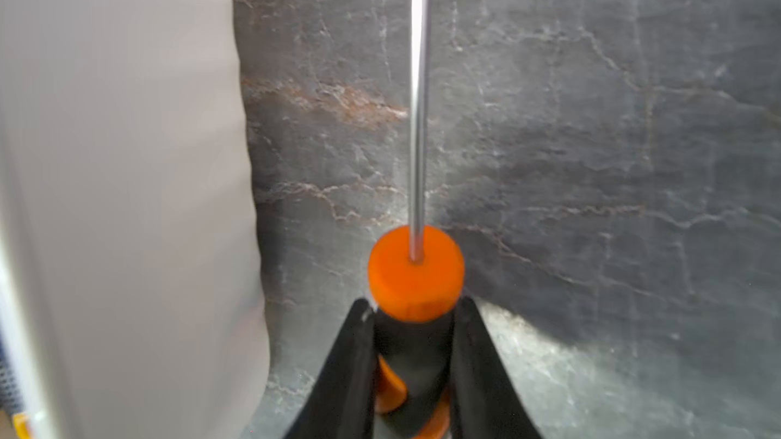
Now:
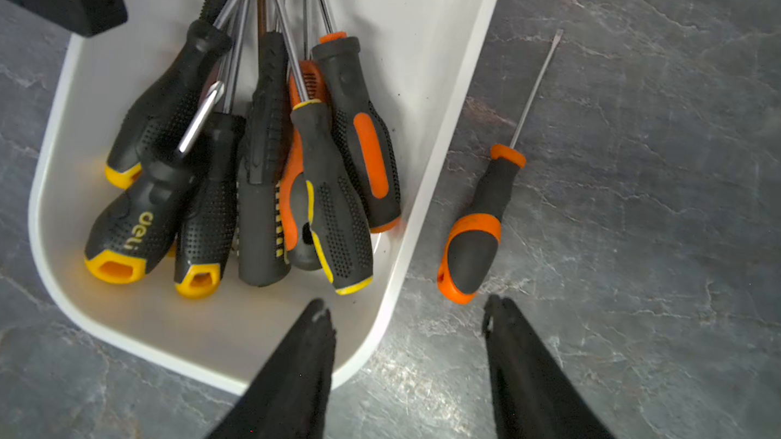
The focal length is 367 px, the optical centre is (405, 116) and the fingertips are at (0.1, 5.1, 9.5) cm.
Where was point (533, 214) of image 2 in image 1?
[489, 277]
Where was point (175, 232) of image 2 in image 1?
out of view
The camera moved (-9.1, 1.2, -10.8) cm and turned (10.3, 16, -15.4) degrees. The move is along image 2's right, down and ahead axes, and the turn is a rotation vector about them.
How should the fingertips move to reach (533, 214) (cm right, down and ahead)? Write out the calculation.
Match in image 1: (489, 277)
Lens distortion: small
Corrected for the turn = (489, 277) rotated by (-10.3, -16, 15.4) degrees = (330, 366)
Disparity in x = 330 − 533 = -203 px
Pixels from centre = 330 − 405 = -75 px
Depth = (focal length × move right − pixels from centre × move ahead) ÷ disparity = (367 × (-9.1) − (-75) × (-10.8)) ÷ (-203) = (-3339.7 − 810) ÷ (-203) = -4149.7 ÷ (-203) = 20.4 cm
Right of the camera ≈ 7.1 cm
Down from the camera ≈ 5.1 cm
Offset = (right, down, depth) − fingertips = (7.1, 5.1, 20.4) − (0.1, 5.1, 9.5) = (7.0, 0.0, 10.9) cm
Would the fingertips close on that exact spot? no
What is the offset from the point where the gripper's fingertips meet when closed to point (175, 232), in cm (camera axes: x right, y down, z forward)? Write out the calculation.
Match in image 1: out of view, so can't triangulate
Estimated depth ≈ 17.8 cm
Right of the camera ≈ -11.2 cm
Down from the camera ≈ 5.3 cm
Offset = (right, down, depth) − fingertips = (-11.2, 5.3, 17.8) − (0.1, 5.1, 9.5) = (-11.3, 0.2, 8.3) cm
Would the fingertips close on that exact spot? no
